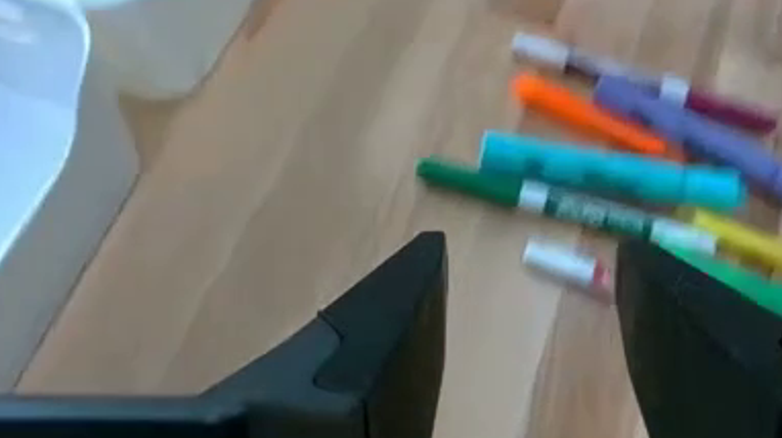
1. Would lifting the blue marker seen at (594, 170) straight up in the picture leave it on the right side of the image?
yes
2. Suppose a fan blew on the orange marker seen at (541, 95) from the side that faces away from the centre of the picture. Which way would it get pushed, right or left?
left
